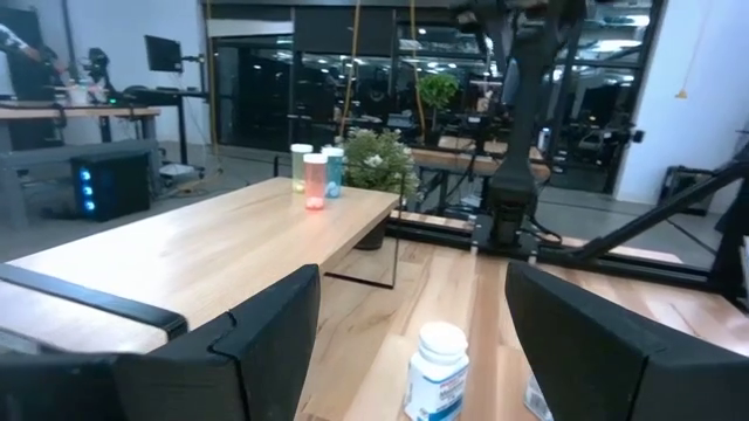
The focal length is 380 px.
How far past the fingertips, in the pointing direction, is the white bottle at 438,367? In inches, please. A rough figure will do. approx. 6 inches
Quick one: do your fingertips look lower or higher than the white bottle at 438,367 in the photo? higher
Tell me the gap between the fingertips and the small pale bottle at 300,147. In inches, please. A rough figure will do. approx. 16 inches
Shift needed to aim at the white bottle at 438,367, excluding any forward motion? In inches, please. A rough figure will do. right: 2 inches; down: 7 inches
